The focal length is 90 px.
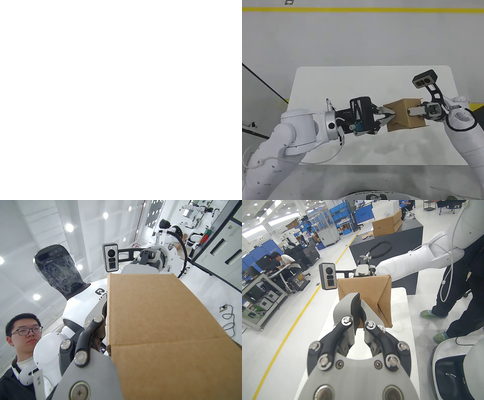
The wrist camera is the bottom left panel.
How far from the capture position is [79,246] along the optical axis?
4.232 meters

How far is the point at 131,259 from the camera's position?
0.265m

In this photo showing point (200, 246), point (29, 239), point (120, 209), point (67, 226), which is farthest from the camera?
point (120, 209)

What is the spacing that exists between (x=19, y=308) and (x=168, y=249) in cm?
544.8

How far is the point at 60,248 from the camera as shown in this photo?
0.406 meters

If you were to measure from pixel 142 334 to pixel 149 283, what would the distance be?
0.187 feet

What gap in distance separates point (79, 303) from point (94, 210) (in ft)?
16.781

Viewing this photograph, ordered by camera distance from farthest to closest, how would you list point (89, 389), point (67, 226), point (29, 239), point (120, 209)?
point (120, 209) > point (67, 226) > point (29, 239) > point (89, 389)

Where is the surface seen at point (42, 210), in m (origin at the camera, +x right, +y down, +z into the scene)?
(-2.430, -2.871, 2.710)

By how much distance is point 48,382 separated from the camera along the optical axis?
24.8cm

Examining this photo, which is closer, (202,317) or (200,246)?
(202,317)

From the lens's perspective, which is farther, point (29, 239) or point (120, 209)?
point (120, 209)

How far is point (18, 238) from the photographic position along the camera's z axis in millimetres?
2678

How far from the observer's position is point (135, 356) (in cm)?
5.3

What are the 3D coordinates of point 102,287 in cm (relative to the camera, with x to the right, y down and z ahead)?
(-5.6, -4.2, 37.0)

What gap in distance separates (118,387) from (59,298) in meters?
5.515

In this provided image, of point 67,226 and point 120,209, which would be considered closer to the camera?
point 67,226

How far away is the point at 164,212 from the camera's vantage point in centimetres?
495.4

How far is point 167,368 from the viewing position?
48mm

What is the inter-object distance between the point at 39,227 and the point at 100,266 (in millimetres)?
3031

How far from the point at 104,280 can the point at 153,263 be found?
0.932 ft

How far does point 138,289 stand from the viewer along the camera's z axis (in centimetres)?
9.1

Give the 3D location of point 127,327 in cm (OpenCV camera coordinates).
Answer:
(0.8, 2.1, 6.4)
